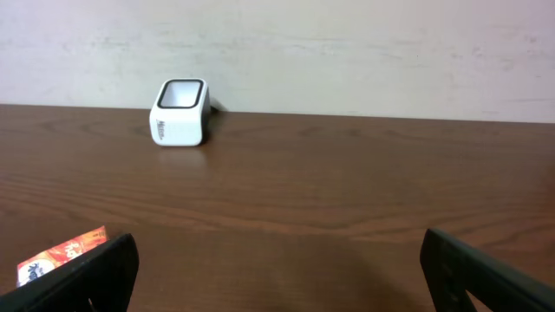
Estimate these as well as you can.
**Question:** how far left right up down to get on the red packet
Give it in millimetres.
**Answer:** 213 to the left / 121 down

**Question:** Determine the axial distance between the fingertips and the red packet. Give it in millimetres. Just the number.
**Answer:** 108

